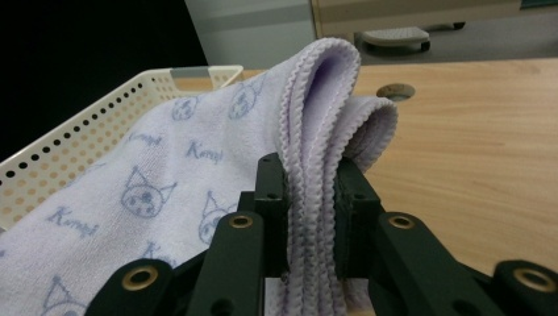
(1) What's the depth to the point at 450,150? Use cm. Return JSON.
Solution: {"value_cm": 28.2}
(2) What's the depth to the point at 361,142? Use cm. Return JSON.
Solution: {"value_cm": 12.0}
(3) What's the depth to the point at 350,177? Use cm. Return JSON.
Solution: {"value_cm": 8.8}
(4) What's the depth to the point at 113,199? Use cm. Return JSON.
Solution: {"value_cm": 13.2}
